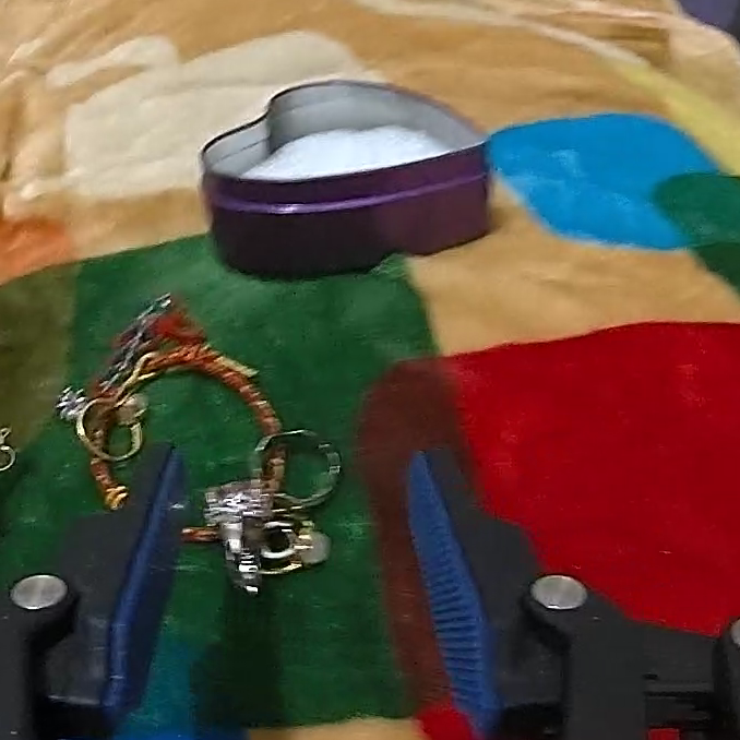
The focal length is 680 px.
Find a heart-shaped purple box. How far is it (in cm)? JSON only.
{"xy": [349, 219], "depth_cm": 21.3}
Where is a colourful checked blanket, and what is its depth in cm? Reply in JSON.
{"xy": [677, 371], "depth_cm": 16.5}
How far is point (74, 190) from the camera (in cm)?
28.5
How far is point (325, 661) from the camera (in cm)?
13.0
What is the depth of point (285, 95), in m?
0.28
